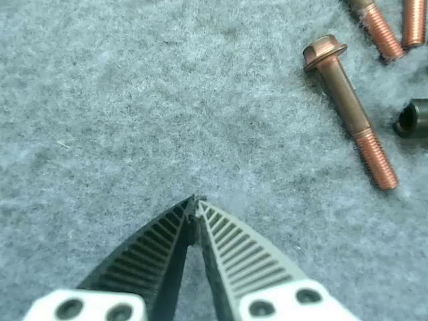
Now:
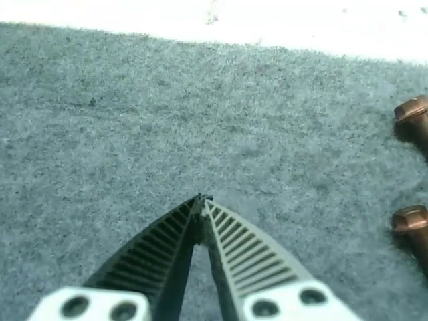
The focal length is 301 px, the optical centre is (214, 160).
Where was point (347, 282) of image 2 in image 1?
[257, 128]
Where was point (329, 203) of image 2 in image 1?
[238, 49]
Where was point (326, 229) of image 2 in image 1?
[235, 77]
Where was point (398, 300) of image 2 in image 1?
[309, 141]
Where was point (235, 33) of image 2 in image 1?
out of view
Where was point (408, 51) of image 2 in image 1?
out of view
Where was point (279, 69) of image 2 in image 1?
out of view
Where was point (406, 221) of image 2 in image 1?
[315, 53]
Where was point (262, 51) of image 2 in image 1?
out of view
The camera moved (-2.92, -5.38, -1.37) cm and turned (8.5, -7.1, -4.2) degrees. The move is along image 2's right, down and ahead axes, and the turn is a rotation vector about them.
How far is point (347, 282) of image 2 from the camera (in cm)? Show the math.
Match in image 1: (257, 128)
Lens distortion: small
Corrected for the turn = (257, 128) rotated by (-8.5, 7.1, 4.2) degrees = (296, 177)
Parallax in y = 177 - 282 = -105 px
Pixels from centre = 177 - 160 = 17 px
Depth = (focal length * move down - pixels from centre * move ahead) / parallax = (301 * (-5.38) - 17 * (-1.37)) / (-105) = (-1619.38 - (-23.29)) / (-105) = -1596.09 / (-105) = 15.2 cm
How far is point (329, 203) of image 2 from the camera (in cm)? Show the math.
Match in image 1: (238, 49)
Lens distortion: small
Corrected for the turn = (238, 49) rotated by (-8.5, 7.1, 4.2) degrees = (281, 99)
Parallax in y = 99 - 203 = -104 px
Pixels from centre = 99 - 160 = -61 px
Depth = (focal length * move down - pixels from centre * move ahead) / parallax = (301 * (-5.38) - (-61) * (-1.37)) / (-104) = (-1619.38 - 83.57) / (-104) = -1702.95 / (-104) = 16.4 cm
